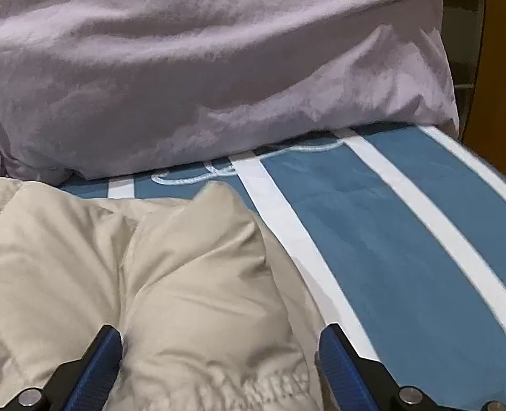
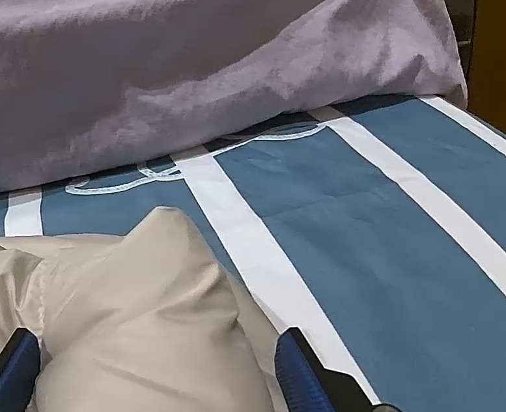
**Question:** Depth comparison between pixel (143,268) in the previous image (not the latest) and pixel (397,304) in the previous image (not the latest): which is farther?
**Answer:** pixel (397,304) in the previous image (not the latest)

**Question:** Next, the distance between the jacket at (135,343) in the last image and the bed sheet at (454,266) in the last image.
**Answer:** 18.5 cm

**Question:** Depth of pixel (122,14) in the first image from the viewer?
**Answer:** 25.0 cm

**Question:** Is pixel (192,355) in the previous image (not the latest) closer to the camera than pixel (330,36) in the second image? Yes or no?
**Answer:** yes

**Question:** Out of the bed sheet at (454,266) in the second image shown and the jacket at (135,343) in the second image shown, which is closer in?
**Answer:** the jacket

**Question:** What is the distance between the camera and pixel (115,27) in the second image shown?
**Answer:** 24.0 cm

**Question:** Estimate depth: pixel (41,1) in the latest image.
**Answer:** 21.2 cm

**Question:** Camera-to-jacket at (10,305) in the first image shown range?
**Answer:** 11.0 cm

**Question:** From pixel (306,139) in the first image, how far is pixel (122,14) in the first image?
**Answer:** 22.8 cm

